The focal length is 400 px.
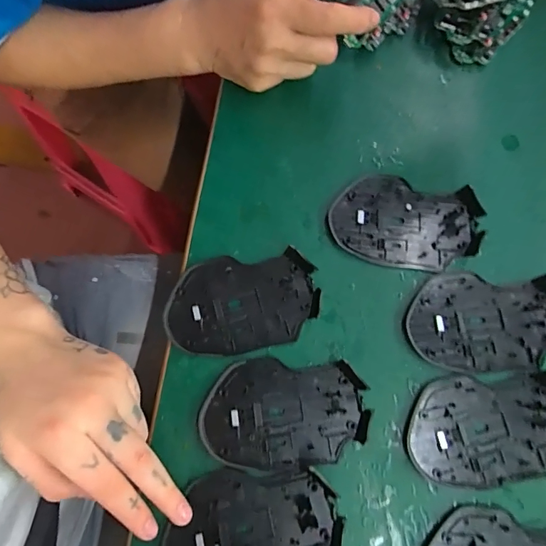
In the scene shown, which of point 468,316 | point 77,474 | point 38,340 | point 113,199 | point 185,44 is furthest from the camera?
point 113,199

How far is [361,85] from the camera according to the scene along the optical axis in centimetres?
35.0

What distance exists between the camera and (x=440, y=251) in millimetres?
314

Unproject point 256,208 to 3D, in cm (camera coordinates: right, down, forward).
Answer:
(-1.3, -5.3, 32.4)

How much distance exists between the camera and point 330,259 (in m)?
0.32

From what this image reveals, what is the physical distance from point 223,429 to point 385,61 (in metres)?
0.34

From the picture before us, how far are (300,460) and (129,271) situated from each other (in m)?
0.28

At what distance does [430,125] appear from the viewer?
346 mm

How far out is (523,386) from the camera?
287mm

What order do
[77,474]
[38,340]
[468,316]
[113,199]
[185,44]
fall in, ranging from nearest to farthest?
1. [77,474]
2. [38,340]
3. [468,316]
4. [185,44]
5. [113,199]

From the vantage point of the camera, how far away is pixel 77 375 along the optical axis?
0.813 ft

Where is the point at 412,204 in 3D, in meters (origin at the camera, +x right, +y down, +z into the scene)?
(0.114, -0.056, 0.324)

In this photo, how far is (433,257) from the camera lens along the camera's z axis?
31.3 cm

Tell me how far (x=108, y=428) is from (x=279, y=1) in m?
0.31

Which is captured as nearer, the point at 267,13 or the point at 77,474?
the point at 77,474

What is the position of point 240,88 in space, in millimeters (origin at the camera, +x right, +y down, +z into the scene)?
(-28, -162, 348)

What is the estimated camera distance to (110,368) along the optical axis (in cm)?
26.6

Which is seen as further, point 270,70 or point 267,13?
point 270,70

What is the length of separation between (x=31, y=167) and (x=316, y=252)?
1.16 metres

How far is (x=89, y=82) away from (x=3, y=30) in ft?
0.23

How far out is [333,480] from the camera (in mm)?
273

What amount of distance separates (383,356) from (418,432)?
0.186ft
